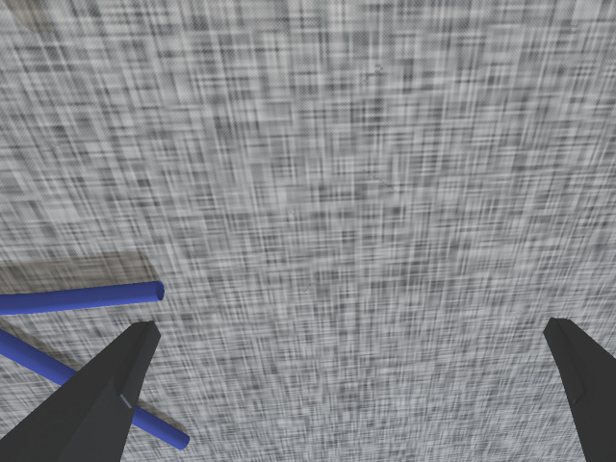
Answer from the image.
Input: Give me the fingertip distance to the surface at [480, 115].
Output: From the end effector fingertips to the surface at [480, 115] it is 64 millimeters.
Input: Give me the fingertip distance to the surface at [17, 258].
Output: From the end effector fingertips to the surface at [17, 258] it is 102 millimeters.
Input: Give me the fingertip distance to the surface at [43, 71].
Output: From the end effector fingertips to the surface at [43, 71] it is 93 millimeters.
